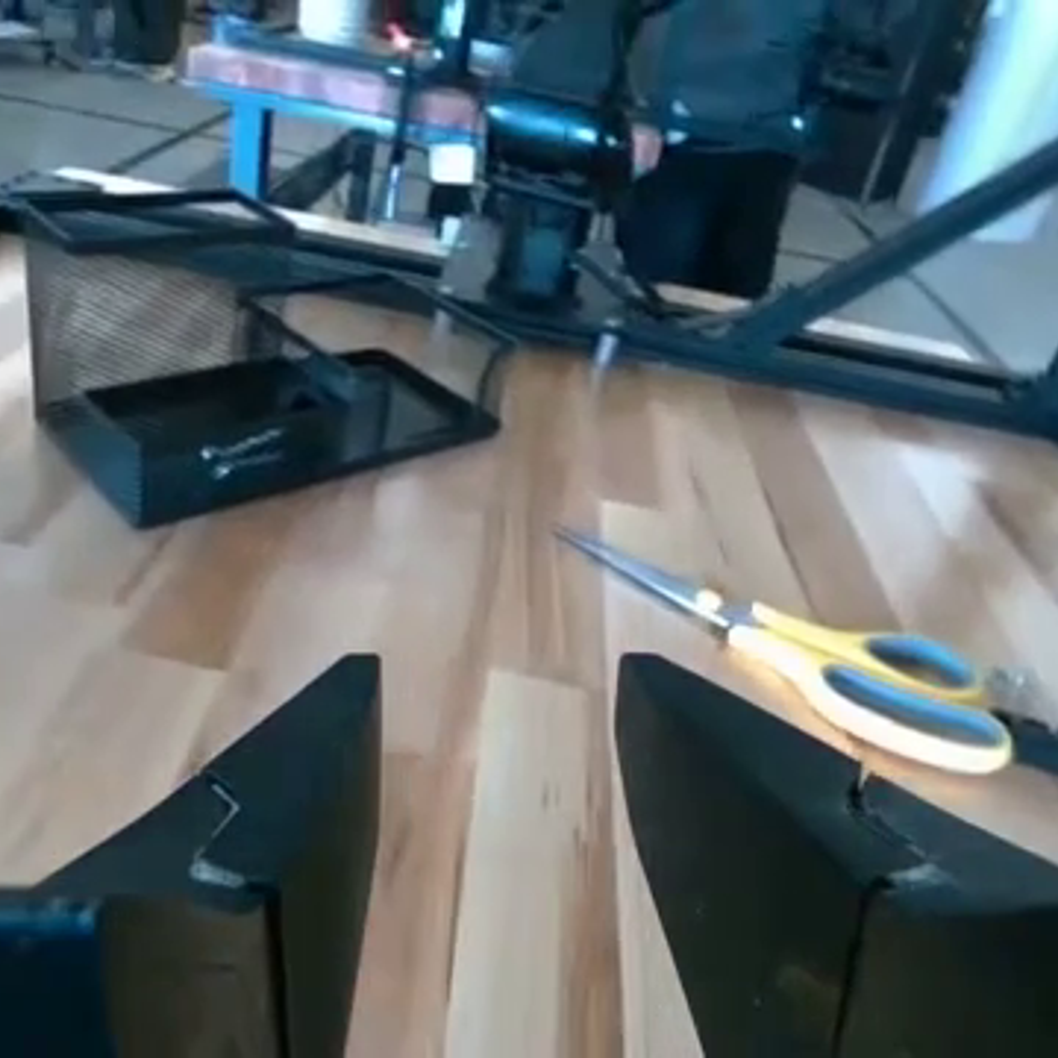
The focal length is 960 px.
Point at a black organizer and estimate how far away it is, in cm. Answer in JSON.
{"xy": [210, 409], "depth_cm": 43.2}
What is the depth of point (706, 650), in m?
0.374
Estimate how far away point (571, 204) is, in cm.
59.4
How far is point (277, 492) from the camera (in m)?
0.419
